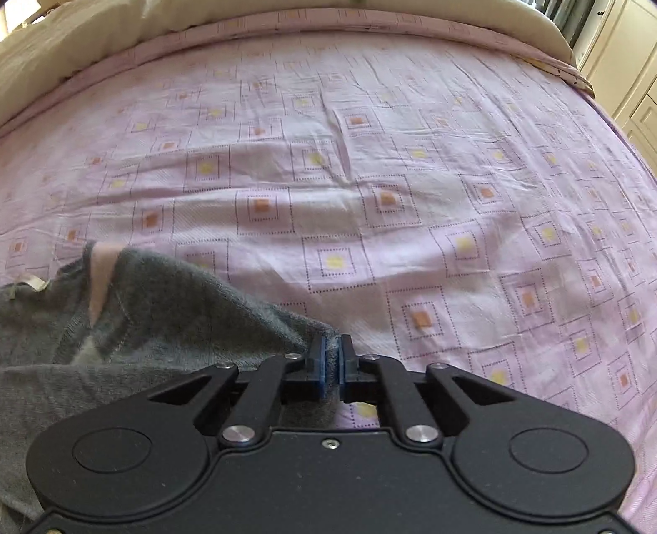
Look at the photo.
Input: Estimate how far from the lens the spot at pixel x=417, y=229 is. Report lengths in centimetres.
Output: 19.7
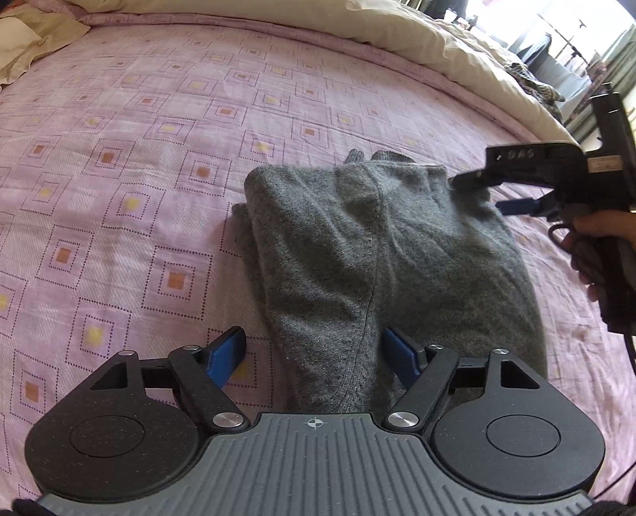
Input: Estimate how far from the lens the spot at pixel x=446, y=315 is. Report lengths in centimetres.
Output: 15.6
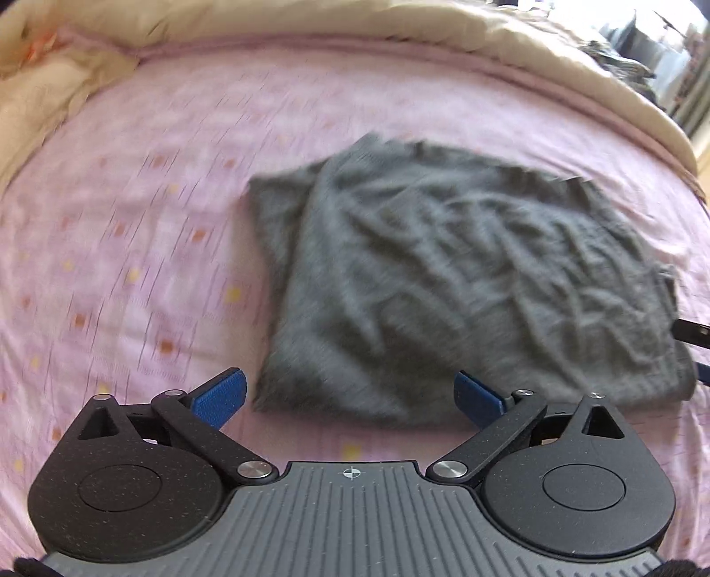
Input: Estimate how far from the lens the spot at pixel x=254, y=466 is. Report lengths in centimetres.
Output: 6.4
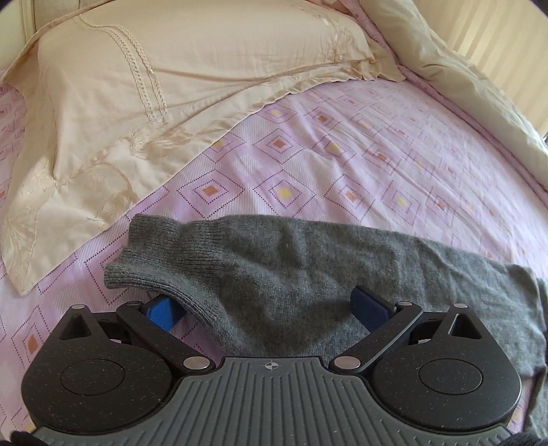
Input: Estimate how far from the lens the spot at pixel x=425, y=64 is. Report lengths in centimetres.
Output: 45.7
